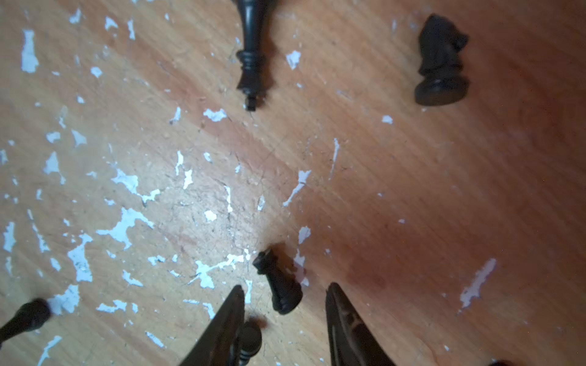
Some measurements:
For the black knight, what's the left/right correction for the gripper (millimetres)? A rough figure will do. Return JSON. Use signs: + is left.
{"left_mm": -60}
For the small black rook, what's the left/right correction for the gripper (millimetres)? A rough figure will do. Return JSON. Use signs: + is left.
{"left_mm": 4}
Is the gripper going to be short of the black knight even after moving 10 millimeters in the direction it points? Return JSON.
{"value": true}
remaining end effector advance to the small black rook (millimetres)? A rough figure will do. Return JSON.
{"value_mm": 8}
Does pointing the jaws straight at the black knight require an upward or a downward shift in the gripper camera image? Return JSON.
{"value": "up"}
